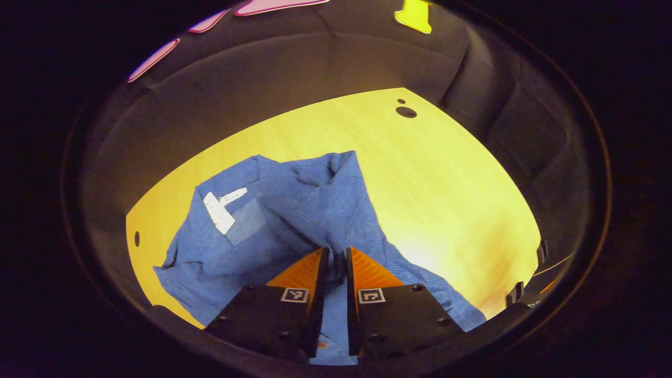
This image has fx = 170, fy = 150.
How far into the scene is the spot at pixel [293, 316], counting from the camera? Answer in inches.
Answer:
around 2.1 in
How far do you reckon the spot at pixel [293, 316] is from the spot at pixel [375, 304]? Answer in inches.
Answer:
around 1.5 in
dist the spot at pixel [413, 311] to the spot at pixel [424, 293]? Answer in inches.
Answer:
around 0.7 in
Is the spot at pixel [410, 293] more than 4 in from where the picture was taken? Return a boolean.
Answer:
false
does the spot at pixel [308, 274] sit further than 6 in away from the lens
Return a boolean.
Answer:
false
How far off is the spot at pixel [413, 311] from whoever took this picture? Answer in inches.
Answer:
around 2.1 in
